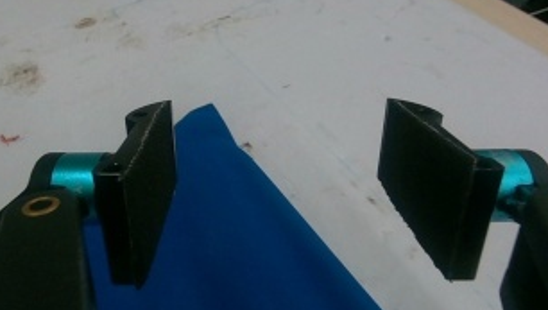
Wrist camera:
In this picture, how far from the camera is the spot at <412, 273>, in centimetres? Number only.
19.5

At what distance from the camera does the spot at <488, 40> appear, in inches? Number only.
12.5

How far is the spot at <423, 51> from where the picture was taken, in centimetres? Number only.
30.2

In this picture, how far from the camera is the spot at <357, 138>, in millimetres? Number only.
241

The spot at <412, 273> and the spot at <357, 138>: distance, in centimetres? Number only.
8.2

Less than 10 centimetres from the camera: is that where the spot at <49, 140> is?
No.

